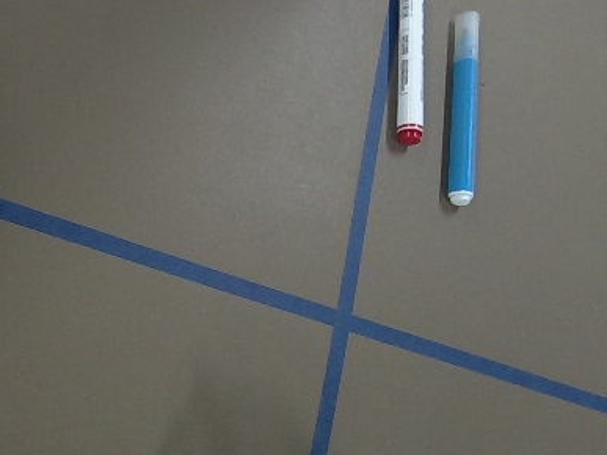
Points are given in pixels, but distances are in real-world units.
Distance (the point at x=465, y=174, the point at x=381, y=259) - 79 millimetres
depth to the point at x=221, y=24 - 427 millimetres
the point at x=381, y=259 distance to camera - 438 millimetres
